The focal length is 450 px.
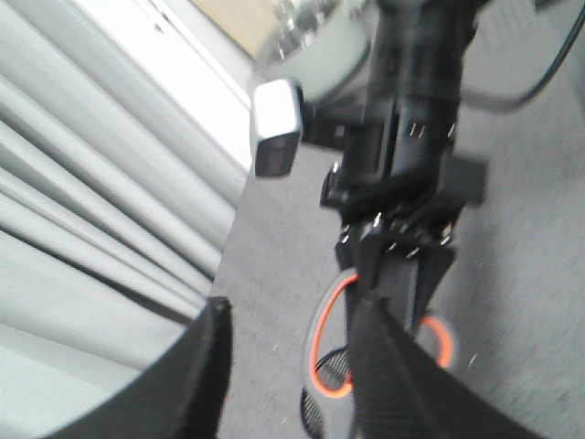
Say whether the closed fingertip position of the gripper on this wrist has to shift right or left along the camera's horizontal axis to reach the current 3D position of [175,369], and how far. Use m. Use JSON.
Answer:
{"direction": "left", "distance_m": 0.020}

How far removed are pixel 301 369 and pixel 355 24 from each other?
0.724 metres

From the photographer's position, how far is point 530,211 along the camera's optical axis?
518 mm

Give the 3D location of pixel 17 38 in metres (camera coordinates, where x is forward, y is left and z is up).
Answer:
(0.710, 0.430, 0.253)

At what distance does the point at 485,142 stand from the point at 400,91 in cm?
43.6

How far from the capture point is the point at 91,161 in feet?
2.393

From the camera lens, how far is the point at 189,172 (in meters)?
0.900

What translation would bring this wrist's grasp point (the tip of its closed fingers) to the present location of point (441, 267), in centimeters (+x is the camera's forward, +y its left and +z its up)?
(11.2, -7.6, 0.0)

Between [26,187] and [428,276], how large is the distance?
0.597 m

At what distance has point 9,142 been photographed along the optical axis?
63.9 centimetres

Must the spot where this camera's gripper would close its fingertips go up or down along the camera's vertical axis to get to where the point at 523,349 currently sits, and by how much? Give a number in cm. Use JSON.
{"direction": "down", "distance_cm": 10.7}

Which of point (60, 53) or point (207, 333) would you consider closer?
point (207, 333)

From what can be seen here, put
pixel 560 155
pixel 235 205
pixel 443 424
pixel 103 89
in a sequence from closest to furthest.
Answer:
pixel 443 424, pixel 560 155, pixel 103 89, pixel 235 205

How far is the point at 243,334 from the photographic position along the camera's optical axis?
0.686 meters

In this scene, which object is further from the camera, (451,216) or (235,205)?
(235,205)

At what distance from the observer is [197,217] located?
2.969 feet

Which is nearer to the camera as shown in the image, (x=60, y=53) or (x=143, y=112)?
(x=60, y=53)

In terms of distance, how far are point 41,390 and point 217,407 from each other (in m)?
0.570

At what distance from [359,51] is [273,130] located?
830mm

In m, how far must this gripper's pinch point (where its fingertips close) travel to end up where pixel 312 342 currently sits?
0.130

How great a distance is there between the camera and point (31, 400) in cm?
53.9

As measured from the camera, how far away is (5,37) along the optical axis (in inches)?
27.50

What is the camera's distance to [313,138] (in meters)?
0.244

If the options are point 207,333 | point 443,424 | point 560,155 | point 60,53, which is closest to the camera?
point 443,424

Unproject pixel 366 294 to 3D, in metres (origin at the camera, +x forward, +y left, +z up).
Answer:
(0.233, -0.038, -0.048)

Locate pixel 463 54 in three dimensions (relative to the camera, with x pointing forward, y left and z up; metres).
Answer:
(0.260, -0.098, 0.084)

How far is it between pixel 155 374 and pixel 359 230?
0.592 ft
